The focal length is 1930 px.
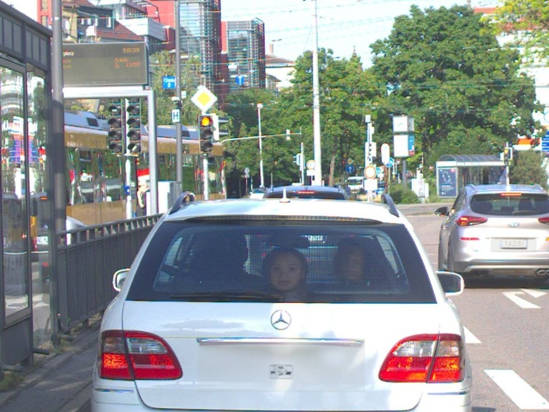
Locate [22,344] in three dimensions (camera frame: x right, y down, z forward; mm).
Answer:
(-1733, 948, 13328)

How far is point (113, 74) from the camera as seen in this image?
27.5 m

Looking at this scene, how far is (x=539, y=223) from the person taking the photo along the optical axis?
95.7 ft

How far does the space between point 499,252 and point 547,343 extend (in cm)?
976

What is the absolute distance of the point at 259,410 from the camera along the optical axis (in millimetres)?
8126

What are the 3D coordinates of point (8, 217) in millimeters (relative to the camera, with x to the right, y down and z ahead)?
(-1772, 77, 12914)

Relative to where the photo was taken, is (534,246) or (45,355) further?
(534,246)

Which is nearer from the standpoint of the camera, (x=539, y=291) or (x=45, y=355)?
(x=45, y=355)

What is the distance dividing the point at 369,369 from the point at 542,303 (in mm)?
18245

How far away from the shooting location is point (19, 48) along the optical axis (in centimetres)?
1352

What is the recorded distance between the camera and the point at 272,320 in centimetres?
818

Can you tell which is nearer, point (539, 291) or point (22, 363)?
point (22, 363)

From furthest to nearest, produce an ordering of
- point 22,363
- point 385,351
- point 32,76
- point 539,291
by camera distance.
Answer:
point 539,291 → point 32,76 → point 22,363 → point 385,351

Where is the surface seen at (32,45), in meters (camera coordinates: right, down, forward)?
(-1.76, -1.16, 14.12)

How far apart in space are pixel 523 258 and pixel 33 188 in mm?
16220

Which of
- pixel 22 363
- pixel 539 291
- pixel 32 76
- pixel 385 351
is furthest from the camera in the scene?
pixel 539 291

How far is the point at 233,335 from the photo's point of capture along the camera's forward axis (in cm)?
814

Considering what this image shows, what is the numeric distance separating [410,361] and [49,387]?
5.78 meters

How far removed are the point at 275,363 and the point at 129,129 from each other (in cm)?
3375

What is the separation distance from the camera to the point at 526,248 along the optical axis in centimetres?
2921

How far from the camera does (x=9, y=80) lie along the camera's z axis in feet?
42.7

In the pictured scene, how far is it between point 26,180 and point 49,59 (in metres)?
1.65

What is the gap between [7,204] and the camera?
13.0 metres
